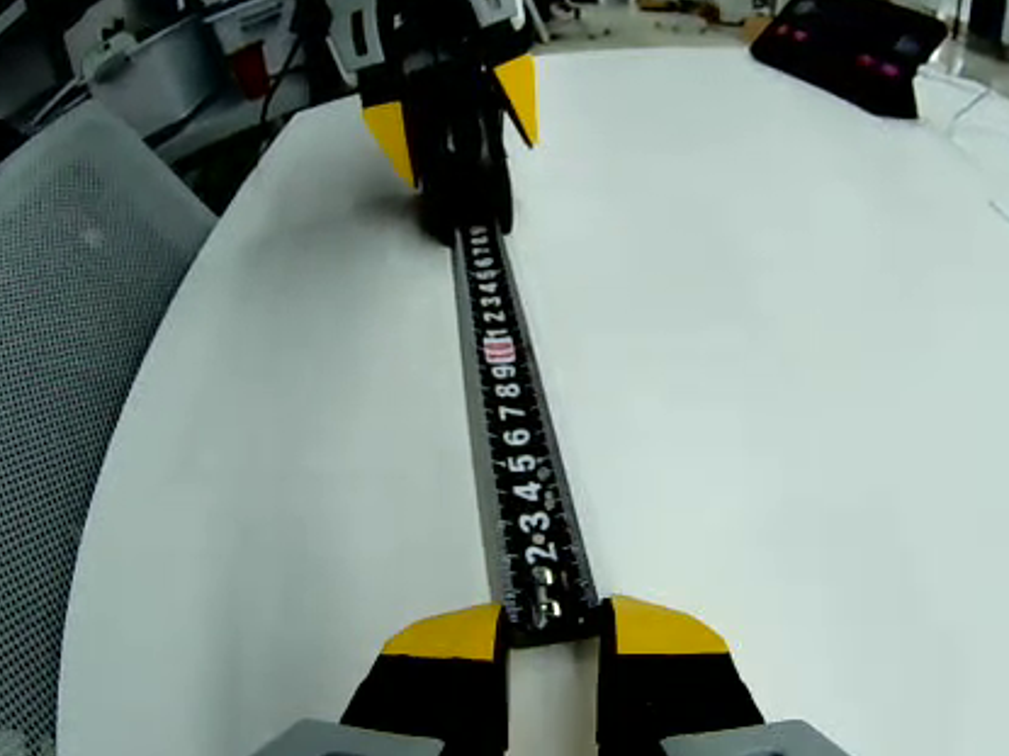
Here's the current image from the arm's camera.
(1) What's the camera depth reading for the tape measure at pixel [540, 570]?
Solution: 12.4 cm
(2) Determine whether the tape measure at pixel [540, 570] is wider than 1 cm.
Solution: yes
